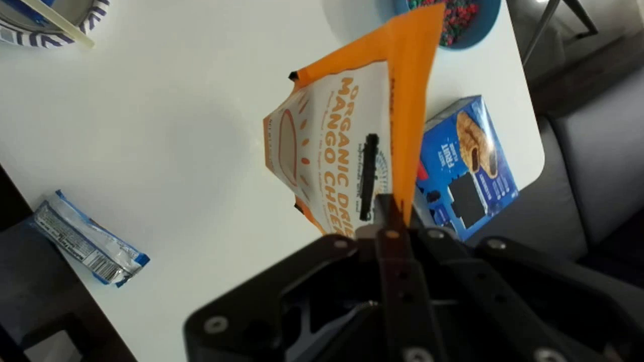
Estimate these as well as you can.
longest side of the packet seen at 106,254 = 13.0 cm
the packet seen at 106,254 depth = 44.0 cm
